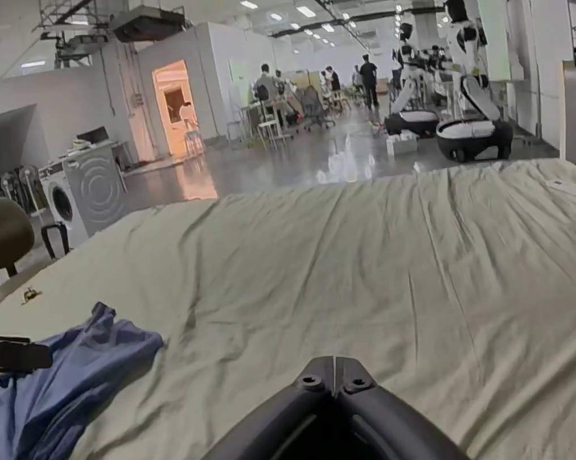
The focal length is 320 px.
For my depth test, please say which of pixel column 360, row 219 and pixel column 378, row 24 is the farther object.
pixel column 378, row 24

Which is nearest the camera out of pixel column 296, row 63 and pixel column 221, row 208?
pixel column 221, row 208

I'm wondering how far pixel column 534, row 109 is from pixel column 499, row 187. (Unit: m)
3.02

Checking: how far is pixel column 499, row 187 from my camera right now, in m?
0.80

I'm wondering how far pixel column 296, row 63 is from pixel column 147, row 61. (Unit: m)
3.78

Give the depth of pixel column 534, row 109 relative to the camera. (Unit: m)
2.66

From where this photo was taken, how far away is pixel column 147, row 61, in m?
6.98

Q: distance between pixel column 360, row 219 and pixel column 221, row 208, in m?
0.57

